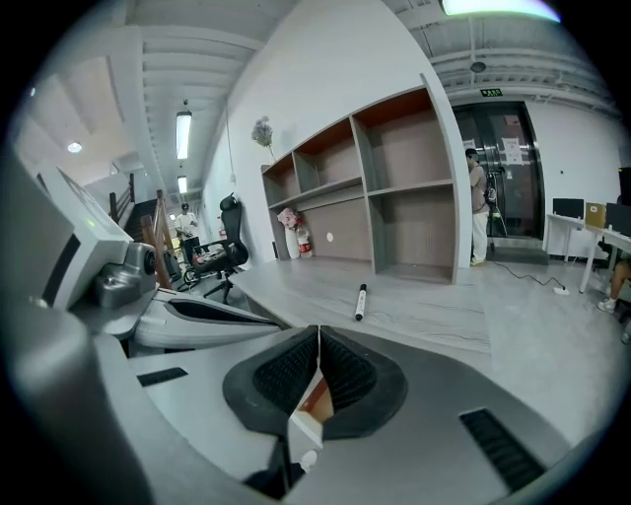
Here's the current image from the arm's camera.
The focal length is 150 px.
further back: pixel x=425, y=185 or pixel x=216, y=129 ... Pixel x=216, y=129.
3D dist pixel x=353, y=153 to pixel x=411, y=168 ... 249 millimetres.
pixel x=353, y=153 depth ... 544 millimetres.
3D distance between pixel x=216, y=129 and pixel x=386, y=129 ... 2733 millimetres.
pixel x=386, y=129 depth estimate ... 416 millimetres.
